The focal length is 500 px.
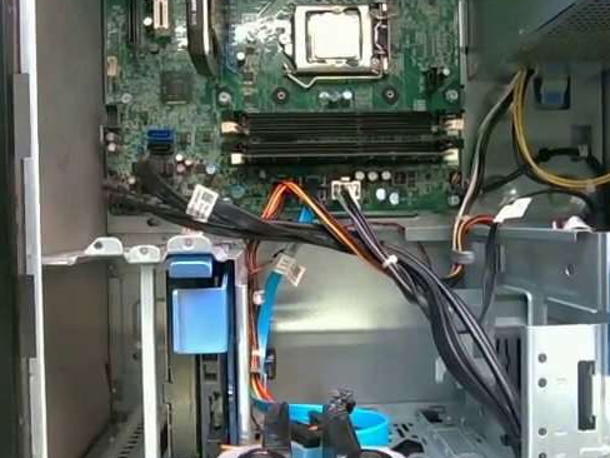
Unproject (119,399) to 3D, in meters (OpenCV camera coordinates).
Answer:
(-0.132, 0.121, 0.341)

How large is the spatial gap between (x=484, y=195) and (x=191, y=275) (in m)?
0.243

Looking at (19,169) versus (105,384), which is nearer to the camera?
(19,169)

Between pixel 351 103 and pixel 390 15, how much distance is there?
67mm

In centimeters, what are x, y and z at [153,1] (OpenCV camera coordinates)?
(-10.2, -15.2, 32.5)

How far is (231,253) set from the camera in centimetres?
22.8

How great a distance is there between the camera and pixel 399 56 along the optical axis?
1.137 feet

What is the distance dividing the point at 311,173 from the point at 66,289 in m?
0.169

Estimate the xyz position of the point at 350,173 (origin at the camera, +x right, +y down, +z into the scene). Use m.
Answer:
(0.031, -0.038, 0.339)

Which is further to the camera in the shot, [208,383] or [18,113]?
[208,383]

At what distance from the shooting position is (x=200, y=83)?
0.335 m

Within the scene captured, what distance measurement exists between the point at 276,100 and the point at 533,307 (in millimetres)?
203

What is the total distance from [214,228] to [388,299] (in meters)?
0.153

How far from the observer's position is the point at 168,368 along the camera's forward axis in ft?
0.663

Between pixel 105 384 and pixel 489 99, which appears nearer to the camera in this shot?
pixel 105 384

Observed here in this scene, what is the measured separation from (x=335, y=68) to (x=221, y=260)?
0.620 ft

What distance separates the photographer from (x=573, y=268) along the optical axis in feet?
0.756

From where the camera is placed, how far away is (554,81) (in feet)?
1.196

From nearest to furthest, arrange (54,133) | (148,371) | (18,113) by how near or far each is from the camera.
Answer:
(18,113) → (148,371) → (54,133)

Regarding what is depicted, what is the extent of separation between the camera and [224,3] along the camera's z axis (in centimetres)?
31.2

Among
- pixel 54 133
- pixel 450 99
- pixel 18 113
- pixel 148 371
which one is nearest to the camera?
pixel 18 113

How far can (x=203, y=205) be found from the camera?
0.267 meters

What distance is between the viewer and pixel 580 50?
304mm
